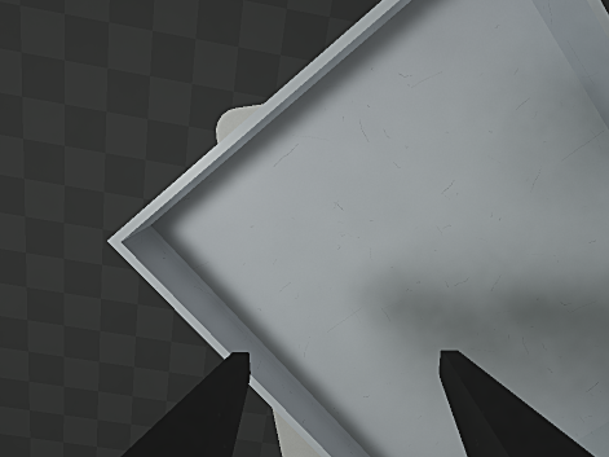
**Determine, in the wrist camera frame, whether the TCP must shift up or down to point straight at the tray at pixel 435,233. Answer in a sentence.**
In this camera frame, the fingers aim at the tray once they move up.

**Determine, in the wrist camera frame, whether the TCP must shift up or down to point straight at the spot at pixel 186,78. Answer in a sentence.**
In this camera frame, the fingers aim at the spot at pixel 186,78 once they move up.

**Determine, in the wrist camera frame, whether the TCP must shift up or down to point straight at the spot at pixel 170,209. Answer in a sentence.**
In this camera frame, the fingers aim at the spot at pixel 170,209 once they move up.

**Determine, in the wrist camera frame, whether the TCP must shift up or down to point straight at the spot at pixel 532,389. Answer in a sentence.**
In this camera frame, the fingers aim at the spot at pixel 532,389 once they move down.

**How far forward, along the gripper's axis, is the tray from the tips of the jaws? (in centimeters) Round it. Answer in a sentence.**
To be level with the tray, the gripper must still advance 9 centimeters.

